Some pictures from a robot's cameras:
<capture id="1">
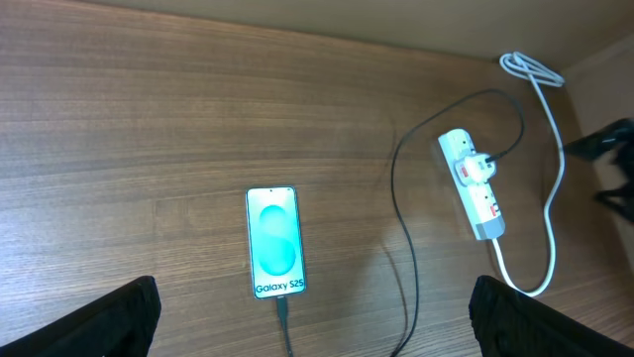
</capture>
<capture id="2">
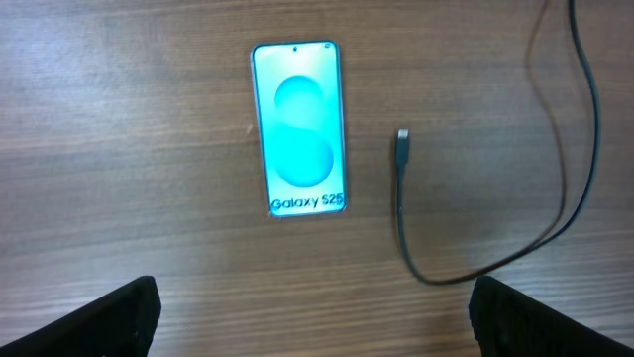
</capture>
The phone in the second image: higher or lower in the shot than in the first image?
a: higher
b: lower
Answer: a
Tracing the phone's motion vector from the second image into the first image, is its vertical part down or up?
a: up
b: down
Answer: b
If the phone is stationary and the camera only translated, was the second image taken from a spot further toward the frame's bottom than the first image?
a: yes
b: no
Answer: a
